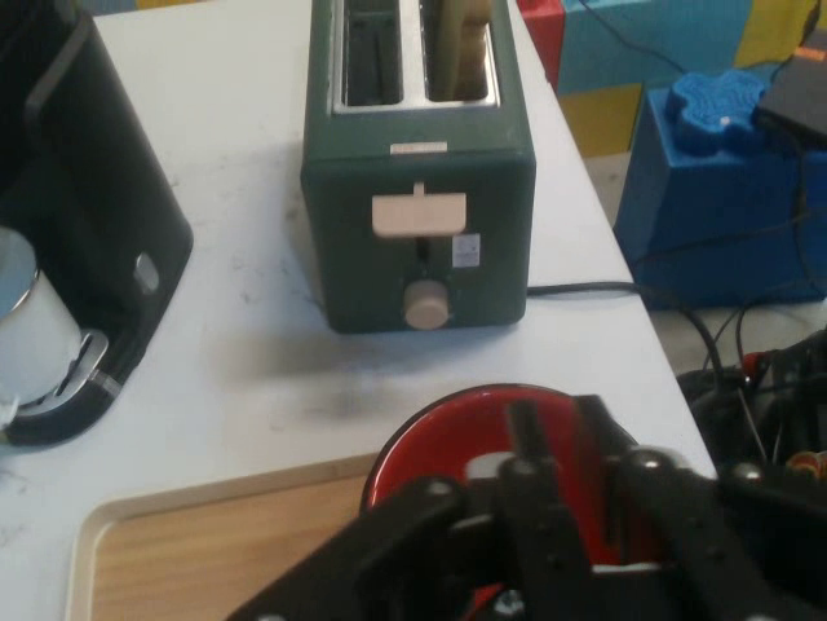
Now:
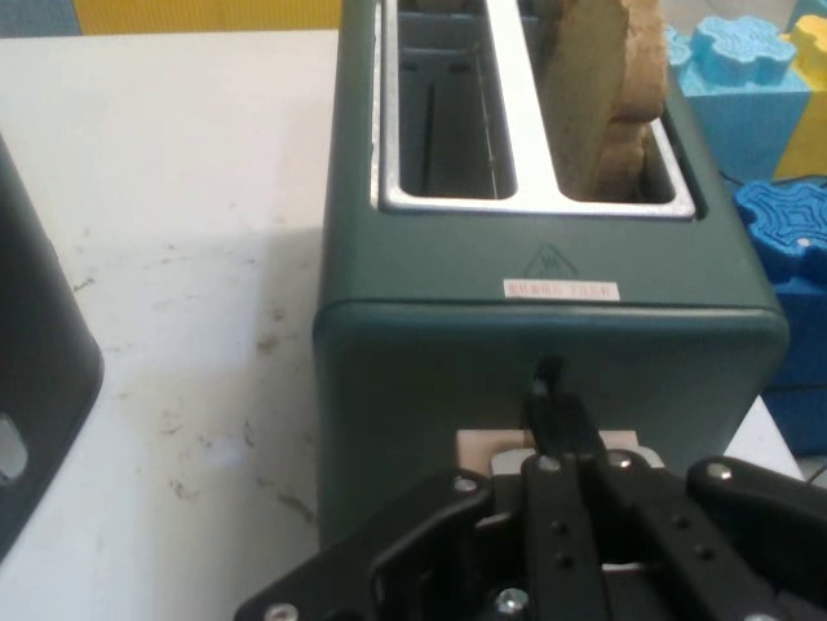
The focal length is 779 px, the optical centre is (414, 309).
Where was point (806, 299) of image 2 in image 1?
[731, 167]
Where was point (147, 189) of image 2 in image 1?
[204, 120]
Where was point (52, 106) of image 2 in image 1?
[131, 67]
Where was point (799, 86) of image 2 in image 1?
out of view
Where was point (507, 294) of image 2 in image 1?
[391, 152]
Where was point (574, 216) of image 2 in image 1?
[432, 110]
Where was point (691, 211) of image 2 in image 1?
[496, 101]
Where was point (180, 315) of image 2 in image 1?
[235, 200]
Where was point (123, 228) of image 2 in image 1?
[192, 148]
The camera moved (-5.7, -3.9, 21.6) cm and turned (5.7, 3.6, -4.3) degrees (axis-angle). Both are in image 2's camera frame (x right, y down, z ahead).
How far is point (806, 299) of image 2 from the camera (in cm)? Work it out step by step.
Same point in image 1: (731, 167)
Lens distortion: small
Without the rotation = (731, 167) rotated by (-5.7, -3.6, 4.3) degrees = (679, 270)
Disparity in x = 679 - 806 = -127 px
Pixels from centre = 679 - 414 = 265 px
Depth = (focal length * move right - pixels from centre * move ahead) / disparity = (779 * (-5.7) - 265 * 21.6) / (-127) = (-4440.3 - 5724) / (-127) = -10164.3 / (-127) = 80.0 cm
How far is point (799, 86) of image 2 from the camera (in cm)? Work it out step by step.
Same point in image 1: out of view, so can't triangulate
Depth ≈ 105.0 cm
